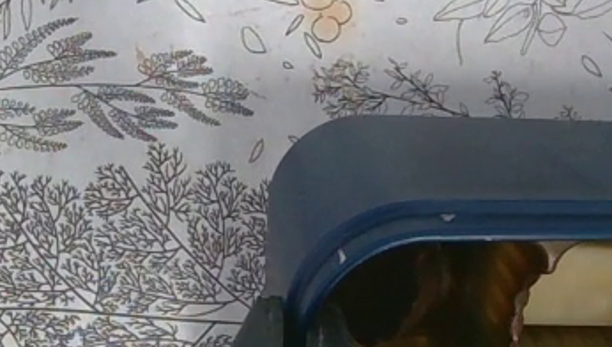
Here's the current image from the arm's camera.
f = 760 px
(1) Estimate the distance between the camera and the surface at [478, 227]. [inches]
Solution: 4.8 inches.
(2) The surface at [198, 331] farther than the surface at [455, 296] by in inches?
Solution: 2.5 inches.
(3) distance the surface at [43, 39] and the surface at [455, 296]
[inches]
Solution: 5.2 inches.
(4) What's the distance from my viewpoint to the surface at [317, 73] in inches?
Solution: 8.9 inches.
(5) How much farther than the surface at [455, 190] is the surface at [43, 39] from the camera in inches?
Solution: 3.3 inches.
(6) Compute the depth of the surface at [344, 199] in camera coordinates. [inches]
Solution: 5.2 inches.
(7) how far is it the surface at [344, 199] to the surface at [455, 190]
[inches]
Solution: 0.7 inches.
